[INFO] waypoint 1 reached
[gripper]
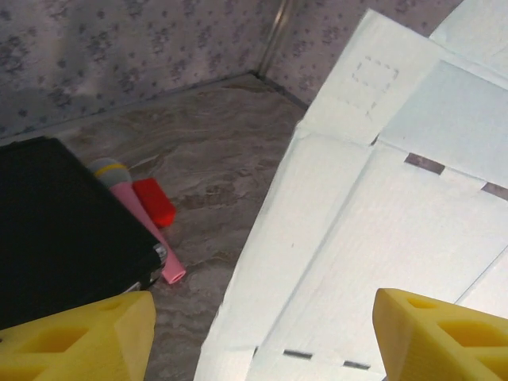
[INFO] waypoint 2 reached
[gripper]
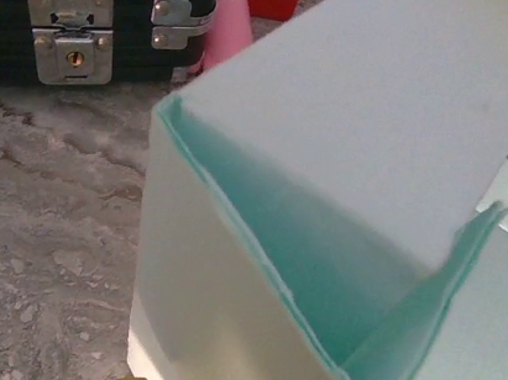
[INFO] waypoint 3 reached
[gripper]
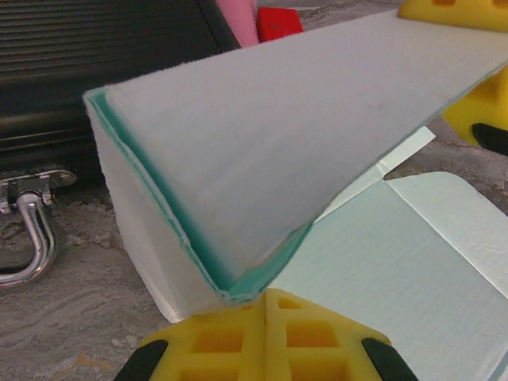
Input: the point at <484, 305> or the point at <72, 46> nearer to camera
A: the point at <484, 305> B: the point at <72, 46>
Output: B: the point at <72, 46>
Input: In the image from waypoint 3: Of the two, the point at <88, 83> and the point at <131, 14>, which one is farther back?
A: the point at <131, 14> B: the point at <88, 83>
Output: A: the point at <131, 14>
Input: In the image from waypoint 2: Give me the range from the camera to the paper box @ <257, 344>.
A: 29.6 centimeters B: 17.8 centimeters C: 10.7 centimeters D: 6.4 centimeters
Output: D: 6.4 centimeters
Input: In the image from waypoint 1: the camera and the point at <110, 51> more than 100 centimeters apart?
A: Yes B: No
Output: B: No
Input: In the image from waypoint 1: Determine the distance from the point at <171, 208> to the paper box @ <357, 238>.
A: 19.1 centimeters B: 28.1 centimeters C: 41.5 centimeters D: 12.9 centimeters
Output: B: 28.1 centimeters
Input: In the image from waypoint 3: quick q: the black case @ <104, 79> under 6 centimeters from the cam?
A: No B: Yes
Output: A: No
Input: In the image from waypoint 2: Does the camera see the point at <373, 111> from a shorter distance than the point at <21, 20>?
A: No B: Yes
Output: B: Yes
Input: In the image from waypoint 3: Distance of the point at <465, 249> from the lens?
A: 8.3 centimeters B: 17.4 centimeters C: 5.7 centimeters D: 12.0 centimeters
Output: B: 17.4 centimeters
